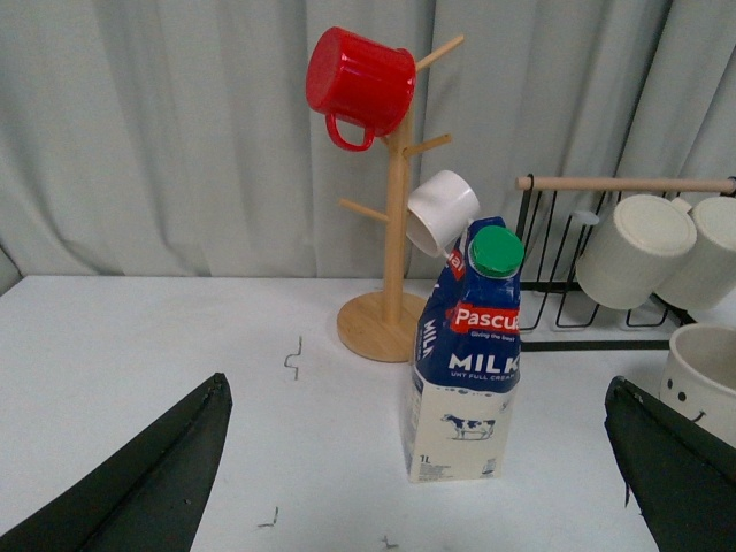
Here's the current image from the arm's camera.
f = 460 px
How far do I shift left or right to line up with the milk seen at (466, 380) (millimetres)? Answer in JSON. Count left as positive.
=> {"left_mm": -54}
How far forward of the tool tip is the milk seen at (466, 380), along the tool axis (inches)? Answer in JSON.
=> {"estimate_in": 5.8}
